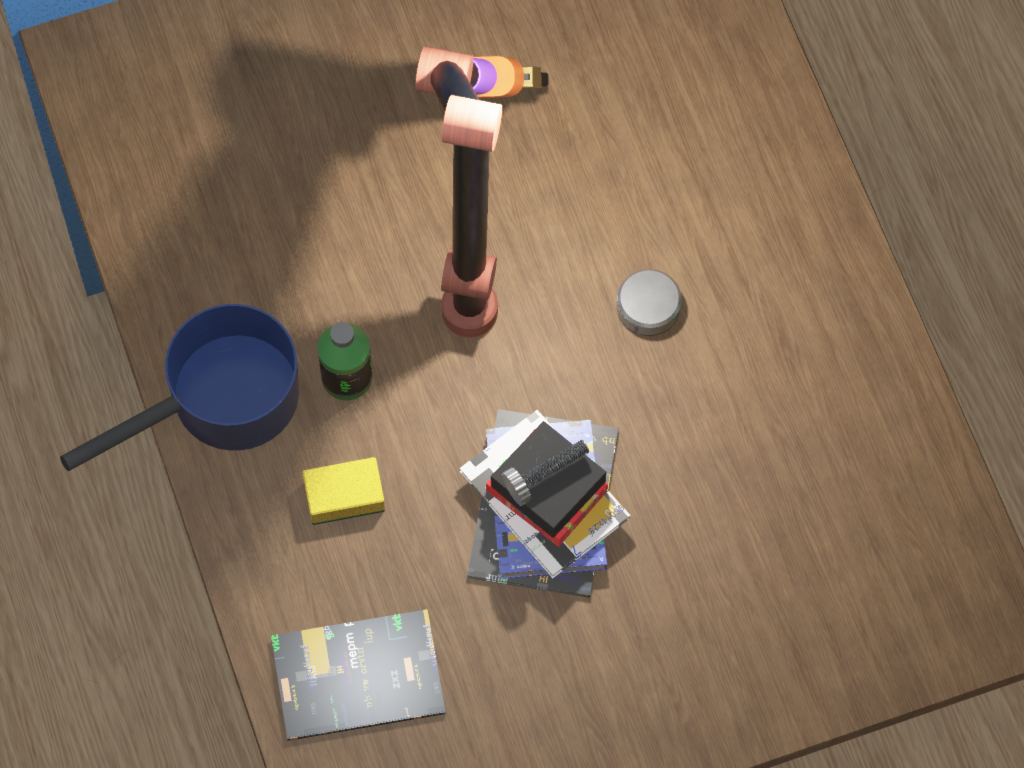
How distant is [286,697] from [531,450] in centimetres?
43.9

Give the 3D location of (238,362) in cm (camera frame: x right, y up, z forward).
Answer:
(-36.0, 2.8, 425.2)

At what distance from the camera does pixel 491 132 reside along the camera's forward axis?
3.815 metres

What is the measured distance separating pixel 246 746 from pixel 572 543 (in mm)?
1050

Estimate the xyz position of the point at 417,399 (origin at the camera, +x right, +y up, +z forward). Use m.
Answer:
(-0.124, -0.020, 4.237)

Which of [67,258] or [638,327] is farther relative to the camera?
[67,258]

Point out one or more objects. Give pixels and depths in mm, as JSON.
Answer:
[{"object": "bottle", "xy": [345, 361], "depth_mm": 4136}, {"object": "can", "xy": [649, 302], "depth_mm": 4253}]

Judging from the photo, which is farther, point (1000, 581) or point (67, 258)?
point (67, 258)

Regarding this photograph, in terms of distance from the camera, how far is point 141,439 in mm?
5170

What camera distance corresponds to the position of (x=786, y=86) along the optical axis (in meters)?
4.416

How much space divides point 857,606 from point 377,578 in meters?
0.616

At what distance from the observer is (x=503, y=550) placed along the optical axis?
4.126 metres

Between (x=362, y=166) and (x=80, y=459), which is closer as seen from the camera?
(x=80, y=459)

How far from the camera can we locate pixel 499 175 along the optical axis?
4363 millimetres

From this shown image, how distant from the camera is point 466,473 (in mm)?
4152

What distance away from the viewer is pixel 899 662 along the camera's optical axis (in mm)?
4101

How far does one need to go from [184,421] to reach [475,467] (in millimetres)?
385

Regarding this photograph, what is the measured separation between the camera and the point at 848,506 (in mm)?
4182
